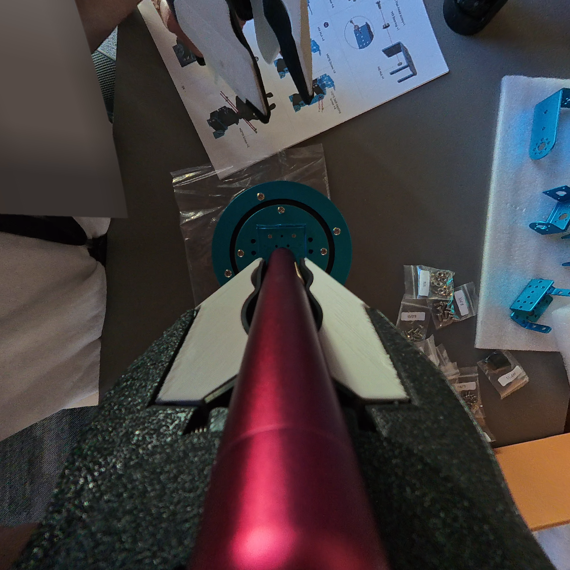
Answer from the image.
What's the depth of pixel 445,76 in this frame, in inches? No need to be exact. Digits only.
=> 11
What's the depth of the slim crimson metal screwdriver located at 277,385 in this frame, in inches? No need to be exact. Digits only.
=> 2
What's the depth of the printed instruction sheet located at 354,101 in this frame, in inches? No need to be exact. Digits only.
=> 11
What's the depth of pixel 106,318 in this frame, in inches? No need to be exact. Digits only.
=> 11
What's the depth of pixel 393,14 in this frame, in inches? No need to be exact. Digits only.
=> 10
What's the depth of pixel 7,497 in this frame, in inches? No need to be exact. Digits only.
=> 43
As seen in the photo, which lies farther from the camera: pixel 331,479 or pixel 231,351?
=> pixel 231,351
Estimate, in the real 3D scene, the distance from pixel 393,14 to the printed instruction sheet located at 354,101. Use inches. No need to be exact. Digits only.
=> 4
